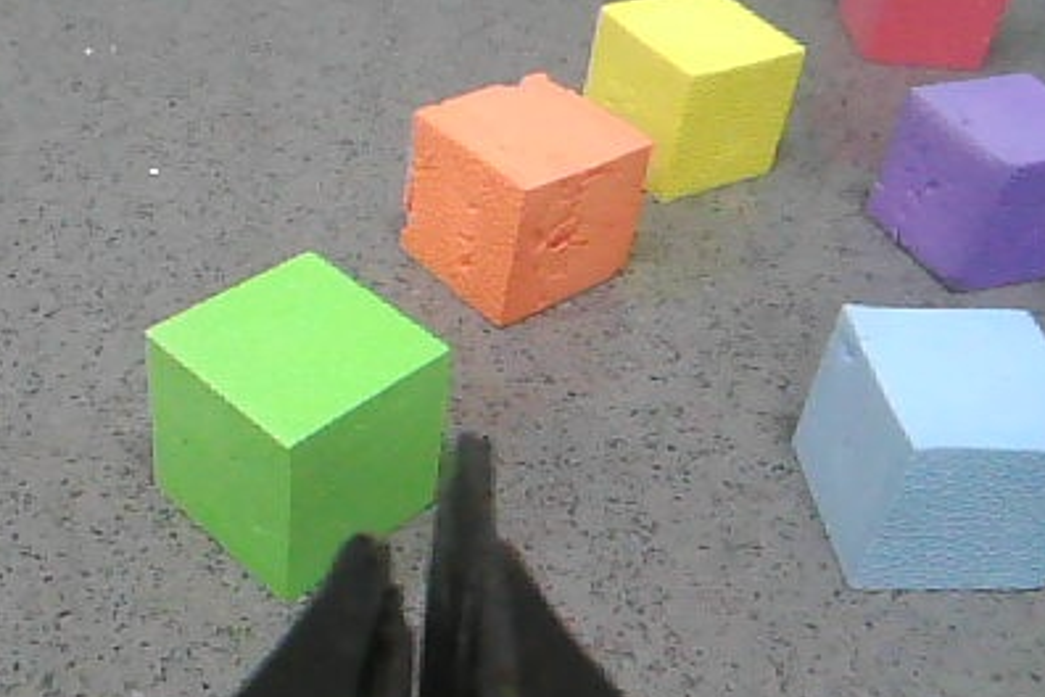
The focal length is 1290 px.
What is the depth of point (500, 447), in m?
0.416
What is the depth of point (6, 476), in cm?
38.8
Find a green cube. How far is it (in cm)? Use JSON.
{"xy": [296, 392], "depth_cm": 33.7}
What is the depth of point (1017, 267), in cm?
50.3
